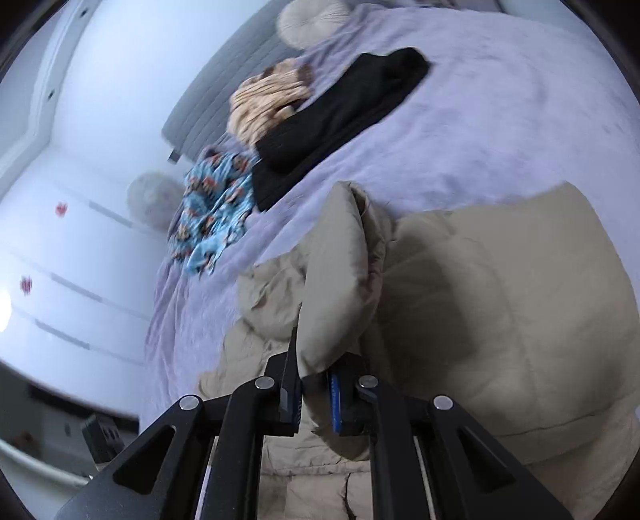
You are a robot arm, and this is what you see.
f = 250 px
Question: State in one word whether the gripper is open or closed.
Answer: Closed

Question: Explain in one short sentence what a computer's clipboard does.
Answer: It temporarily holds copied or cut data so it can be pasted elsewhere.

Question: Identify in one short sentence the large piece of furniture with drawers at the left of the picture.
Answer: It is a white dresser with round red knobs.

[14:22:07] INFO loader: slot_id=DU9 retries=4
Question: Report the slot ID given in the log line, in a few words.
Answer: Slot ID DU9

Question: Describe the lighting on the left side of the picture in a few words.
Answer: Bright, with washed-out whites

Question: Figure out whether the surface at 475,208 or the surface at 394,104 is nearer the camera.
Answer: surface at 475,208

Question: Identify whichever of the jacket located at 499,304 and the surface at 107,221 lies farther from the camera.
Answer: surface at 107,221

